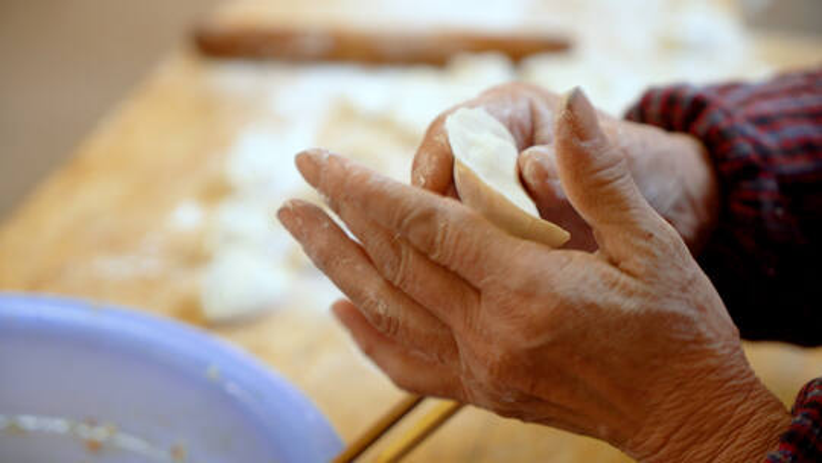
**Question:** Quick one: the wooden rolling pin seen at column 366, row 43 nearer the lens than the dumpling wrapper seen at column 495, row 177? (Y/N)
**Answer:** N

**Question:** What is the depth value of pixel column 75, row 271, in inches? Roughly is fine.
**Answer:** 25 in.

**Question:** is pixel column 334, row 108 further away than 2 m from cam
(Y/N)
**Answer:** N

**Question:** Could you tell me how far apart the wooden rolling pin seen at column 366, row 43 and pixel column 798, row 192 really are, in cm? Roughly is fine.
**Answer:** About 41 cm, straight-line.

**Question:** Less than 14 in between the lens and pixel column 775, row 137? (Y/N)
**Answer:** N

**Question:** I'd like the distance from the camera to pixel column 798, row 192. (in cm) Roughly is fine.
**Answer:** Roughly 52 cm.

